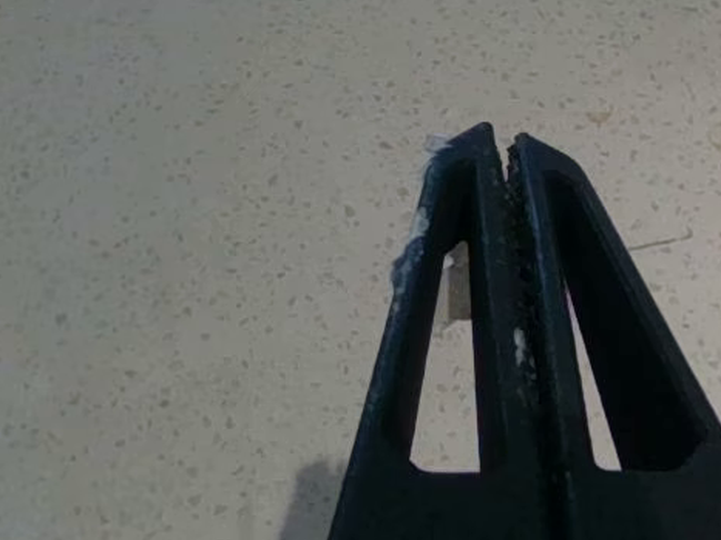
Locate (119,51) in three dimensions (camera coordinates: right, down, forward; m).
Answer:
(-0.103, -0.095, 0.427)

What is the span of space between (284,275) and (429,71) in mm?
106

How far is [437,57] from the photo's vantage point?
1.338 ft

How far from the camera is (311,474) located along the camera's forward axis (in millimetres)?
339

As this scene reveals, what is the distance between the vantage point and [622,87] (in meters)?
0.39

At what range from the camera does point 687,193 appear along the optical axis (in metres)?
0.37

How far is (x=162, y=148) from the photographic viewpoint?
1.318 feet

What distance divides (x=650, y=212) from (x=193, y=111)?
186 millimetres

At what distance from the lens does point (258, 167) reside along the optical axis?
39.3 centimetres

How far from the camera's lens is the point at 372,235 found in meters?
0.37

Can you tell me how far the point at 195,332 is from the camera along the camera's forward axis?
0.36 meters

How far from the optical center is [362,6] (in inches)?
16.70

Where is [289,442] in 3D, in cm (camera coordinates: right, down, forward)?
(-2.4, 5.7, 34.4)

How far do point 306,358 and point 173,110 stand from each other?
0.12 metres

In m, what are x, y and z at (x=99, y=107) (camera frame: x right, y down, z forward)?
(-0.108, -0.069, 0.415)
